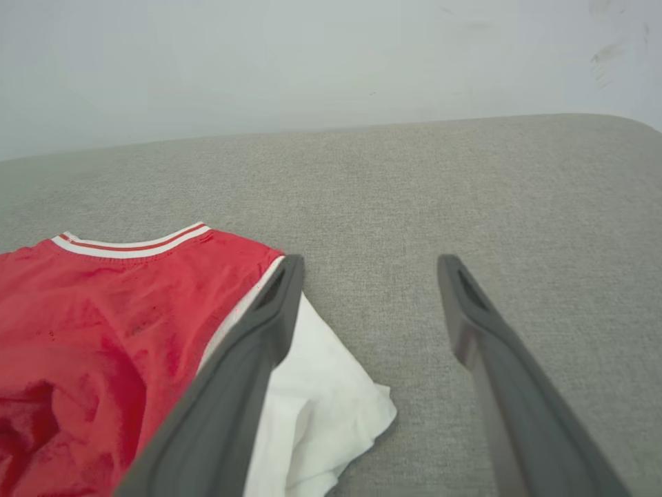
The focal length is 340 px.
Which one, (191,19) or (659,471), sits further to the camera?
(191,19)

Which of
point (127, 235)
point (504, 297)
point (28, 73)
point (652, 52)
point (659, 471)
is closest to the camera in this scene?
point (659, 471)

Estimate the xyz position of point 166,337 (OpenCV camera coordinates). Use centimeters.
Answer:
(-9.5, 5.1, 20.5)

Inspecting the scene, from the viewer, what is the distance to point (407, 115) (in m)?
0.564

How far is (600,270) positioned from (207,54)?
1.948 ft

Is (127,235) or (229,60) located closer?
(127,235)

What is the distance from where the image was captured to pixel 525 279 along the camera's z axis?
221 millimetres

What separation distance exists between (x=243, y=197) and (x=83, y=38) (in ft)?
1.533

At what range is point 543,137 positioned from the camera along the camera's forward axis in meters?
0.348

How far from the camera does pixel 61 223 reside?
35.3 centimetres

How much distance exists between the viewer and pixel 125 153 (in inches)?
18.54

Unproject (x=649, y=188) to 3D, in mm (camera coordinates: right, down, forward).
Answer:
(286, -54, 266)

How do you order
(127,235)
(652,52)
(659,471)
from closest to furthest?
(659,471) < (127,235) < (652,52)

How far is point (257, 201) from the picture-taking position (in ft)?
1.060

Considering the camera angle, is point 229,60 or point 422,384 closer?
point 422,384

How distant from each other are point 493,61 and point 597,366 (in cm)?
48.2

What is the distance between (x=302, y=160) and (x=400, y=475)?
11.86 inches

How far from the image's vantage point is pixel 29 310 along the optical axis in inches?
9.90

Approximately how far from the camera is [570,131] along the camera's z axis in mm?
352

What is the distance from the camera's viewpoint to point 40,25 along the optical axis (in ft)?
1.760

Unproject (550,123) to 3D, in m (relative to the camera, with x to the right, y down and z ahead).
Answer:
(0.261, -0.149, 0.371)

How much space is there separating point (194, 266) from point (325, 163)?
0.565 feet

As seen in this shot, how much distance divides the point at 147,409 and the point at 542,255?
10.30 inches
